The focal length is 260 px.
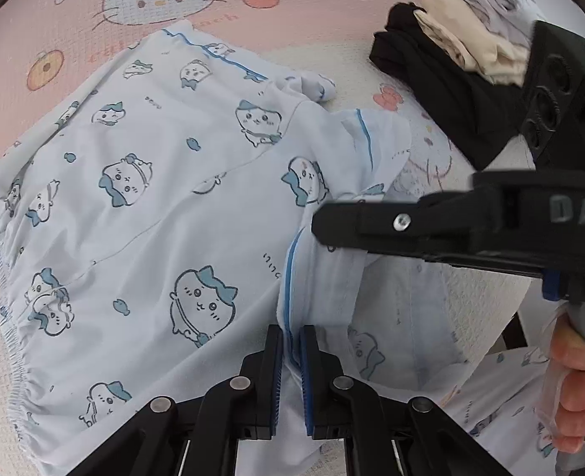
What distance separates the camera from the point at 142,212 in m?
0.138

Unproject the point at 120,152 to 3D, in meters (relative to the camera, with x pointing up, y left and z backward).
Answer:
(0.067, 0.126, -0.154)

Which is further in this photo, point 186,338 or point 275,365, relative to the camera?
point 186,338

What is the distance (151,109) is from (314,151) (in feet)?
0.464

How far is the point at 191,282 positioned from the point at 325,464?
0.131 metres

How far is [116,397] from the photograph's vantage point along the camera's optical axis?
95 millimetres

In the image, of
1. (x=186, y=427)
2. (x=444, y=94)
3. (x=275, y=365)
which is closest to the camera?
(x=186, y=427)

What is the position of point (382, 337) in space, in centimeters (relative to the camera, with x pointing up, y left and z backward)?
(-5.8, -5.4, -13.9)

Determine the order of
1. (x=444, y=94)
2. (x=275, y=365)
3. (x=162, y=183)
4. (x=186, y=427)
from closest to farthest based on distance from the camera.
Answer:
(x=186, y=427) < (x=275, y=365) < (x=162, y=183) < (x=444, y=94)

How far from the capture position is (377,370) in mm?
132

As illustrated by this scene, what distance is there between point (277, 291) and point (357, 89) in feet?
0.728

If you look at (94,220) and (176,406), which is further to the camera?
(94,220)

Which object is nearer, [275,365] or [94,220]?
[275,365]

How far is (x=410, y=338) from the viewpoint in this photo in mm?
142

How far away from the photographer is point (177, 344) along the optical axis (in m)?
0.113

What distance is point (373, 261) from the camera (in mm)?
155

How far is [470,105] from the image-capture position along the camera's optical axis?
195 mm

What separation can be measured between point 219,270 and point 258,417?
8.4 cm

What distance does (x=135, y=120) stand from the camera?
16.9cm

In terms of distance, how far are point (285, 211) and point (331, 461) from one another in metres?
0.154

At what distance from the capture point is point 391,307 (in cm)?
14.7

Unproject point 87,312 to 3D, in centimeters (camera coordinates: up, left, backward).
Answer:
(-3.9, 11.7, -10.8)

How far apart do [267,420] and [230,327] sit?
0.062m
